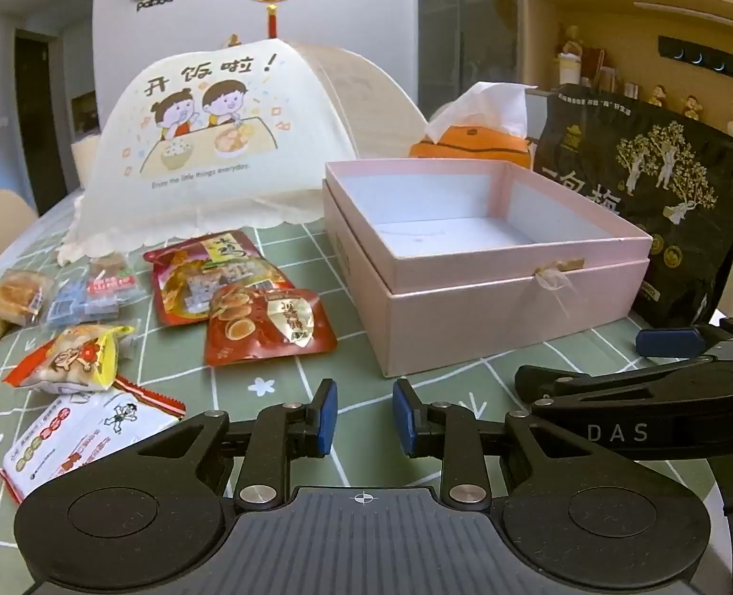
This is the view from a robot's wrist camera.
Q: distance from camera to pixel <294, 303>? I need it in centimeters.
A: 21.3 centimetres
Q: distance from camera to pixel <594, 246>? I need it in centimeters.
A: 17.3 centimetres
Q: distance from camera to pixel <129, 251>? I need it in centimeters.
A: 32.1 centimetres
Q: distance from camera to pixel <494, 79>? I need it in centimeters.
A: 129.1 centimetres
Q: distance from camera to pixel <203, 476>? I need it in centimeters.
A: 6.5 centimetres
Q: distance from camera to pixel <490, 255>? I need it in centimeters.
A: 15.6 centimetres
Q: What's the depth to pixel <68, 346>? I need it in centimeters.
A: 14.8 centimetres
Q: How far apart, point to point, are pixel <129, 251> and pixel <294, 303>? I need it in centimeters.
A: 24.5 centimetres
